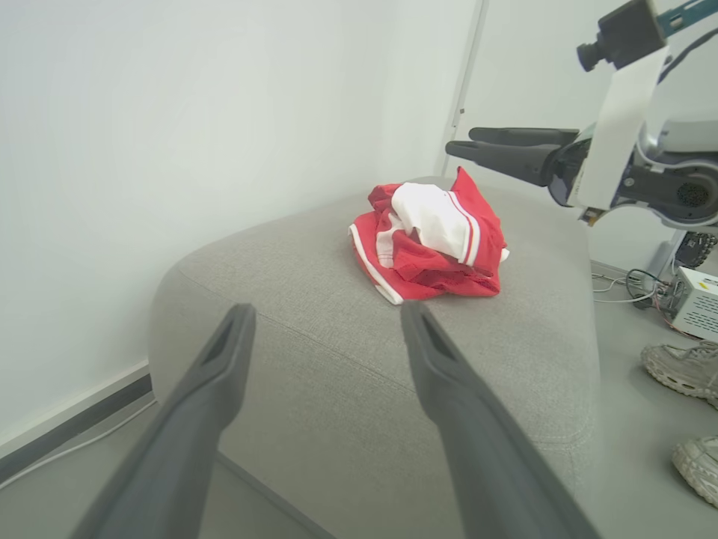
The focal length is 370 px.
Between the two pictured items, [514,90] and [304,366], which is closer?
[304,366]

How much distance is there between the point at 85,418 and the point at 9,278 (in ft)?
1.025

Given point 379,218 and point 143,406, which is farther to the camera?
point 143,406

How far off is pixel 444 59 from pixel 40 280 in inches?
58.16

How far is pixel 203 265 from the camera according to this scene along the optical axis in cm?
49.1

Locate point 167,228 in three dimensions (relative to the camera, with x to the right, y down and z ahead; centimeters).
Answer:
(-34.7, -7.5, 64.5)

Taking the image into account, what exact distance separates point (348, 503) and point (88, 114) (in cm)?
58.1

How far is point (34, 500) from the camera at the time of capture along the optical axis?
0.475 m

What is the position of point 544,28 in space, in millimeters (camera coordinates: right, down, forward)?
(639, -829, 1287)

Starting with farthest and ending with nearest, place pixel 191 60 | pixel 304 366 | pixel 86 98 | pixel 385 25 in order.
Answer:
1. pixel 385 25
2. pixel 191 60
3. pixel 86 98
4. pixel 304 366

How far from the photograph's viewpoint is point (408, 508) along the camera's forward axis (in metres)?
0.333

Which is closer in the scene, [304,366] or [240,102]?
[304,366]

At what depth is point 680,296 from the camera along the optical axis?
1160 mm

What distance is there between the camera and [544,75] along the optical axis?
4.368ft

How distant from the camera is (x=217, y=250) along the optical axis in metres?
0.538

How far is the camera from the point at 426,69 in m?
1.334

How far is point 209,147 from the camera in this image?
2.145 feet

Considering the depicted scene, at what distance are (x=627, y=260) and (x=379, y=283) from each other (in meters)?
1.418

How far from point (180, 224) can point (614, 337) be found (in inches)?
47.45

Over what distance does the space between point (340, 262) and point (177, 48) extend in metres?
0.405

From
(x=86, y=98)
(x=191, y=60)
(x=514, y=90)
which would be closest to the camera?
(x=86, y=98)

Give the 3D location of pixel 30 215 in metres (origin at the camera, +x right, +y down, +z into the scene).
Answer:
(-0.431, -0.072, 0.442)

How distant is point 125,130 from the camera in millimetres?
514
